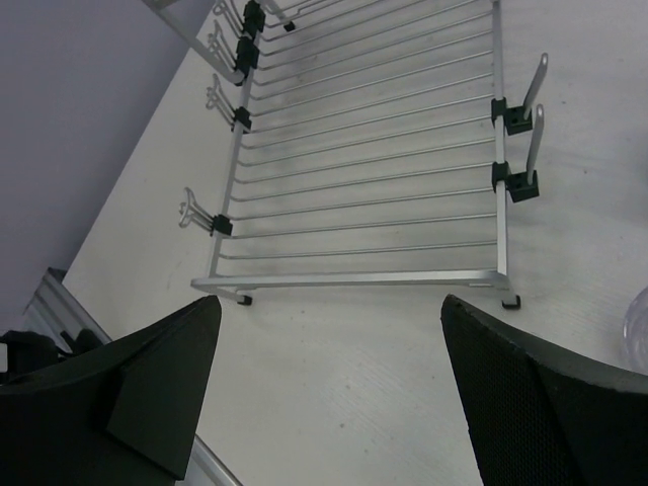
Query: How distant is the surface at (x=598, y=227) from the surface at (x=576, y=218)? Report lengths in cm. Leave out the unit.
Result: 1.8
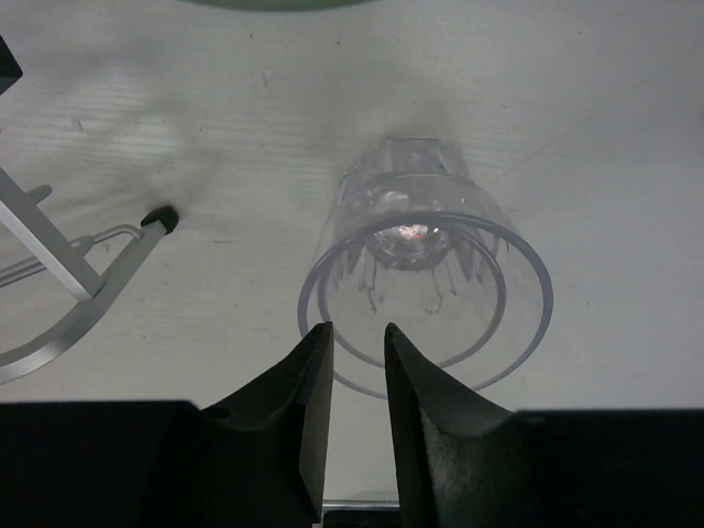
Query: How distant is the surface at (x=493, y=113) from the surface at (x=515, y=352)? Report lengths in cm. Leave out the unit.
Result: 15.7
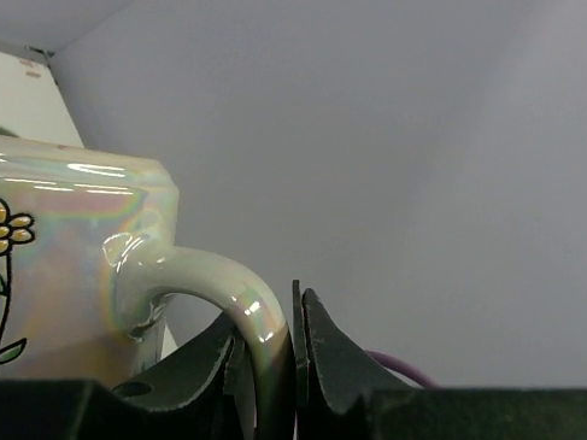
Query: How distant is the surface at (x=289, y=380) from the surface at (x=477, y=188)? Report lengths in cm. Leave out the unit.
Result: 64.7
